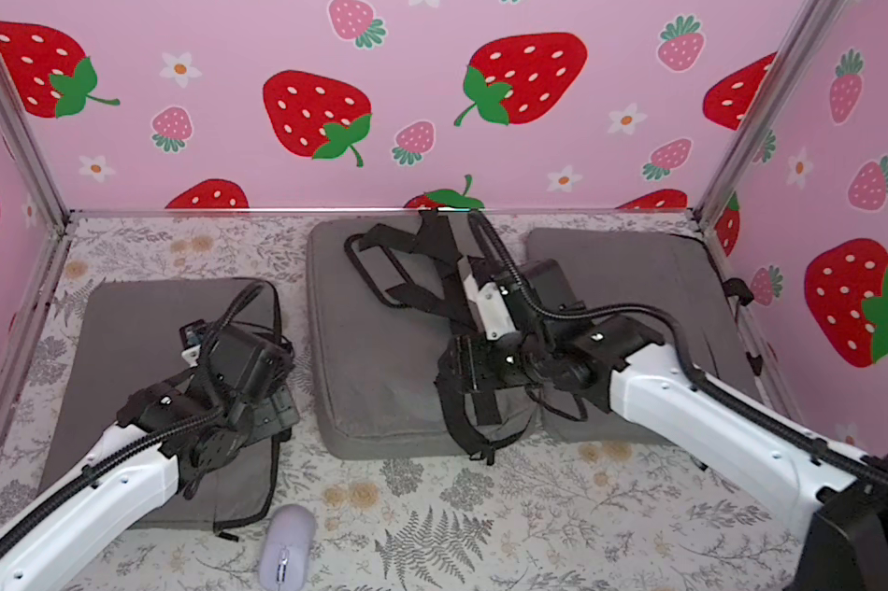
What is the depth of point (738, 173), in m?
1.172
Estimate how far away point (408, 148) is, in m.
1.172
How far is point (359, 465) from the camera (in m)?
0.941
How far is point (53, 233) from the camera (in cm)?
126.6
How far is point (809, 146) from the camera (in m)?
1.016
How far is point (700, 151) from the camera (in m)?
1.172
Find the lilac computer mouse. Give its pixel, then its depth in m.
(289, 535), 0.857 m
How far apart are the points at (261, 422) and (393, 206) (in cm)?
64.7
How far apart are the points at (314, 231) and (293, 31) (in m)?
0.314
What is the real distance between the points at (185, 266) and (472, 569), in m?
0.659
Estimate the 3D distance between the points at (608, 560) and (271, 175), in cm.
79.1
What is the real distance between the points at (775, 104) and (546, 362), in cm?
72.2
